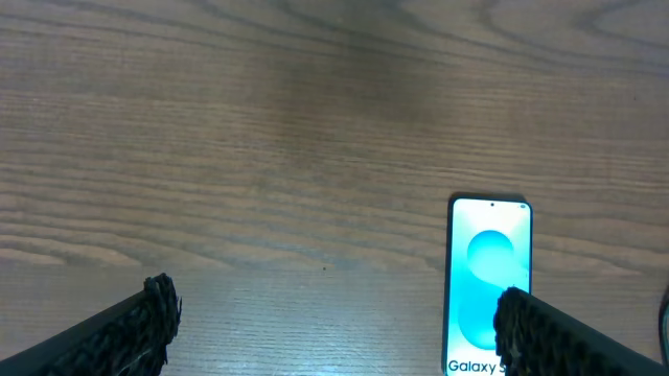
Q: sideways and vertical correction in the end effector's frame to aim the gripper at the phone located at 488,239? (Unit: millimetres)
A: 134 millimetres right, then 99 millimetres down
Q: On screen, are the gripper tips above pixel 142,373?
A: yes
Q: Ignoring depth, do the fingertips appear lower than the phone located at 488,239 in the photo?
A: yes
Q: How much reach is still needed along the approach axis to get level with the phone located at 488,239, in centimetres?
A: 17.7 centimetres
